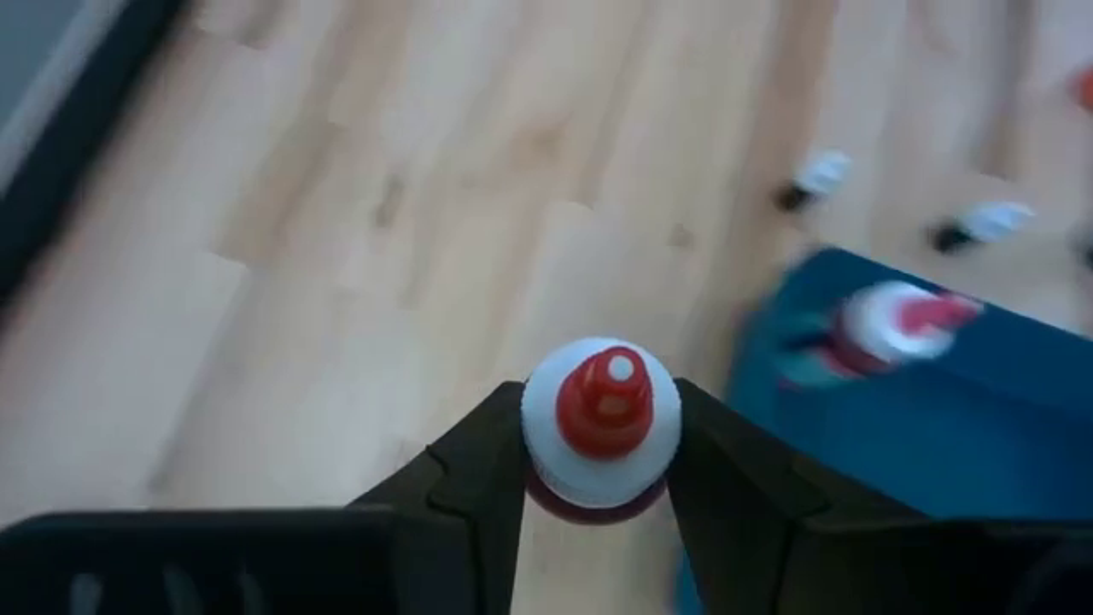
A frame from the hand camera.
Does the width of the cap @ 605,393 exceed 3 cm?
nope

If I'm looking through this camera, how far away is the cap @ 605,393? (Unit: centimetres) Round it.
8

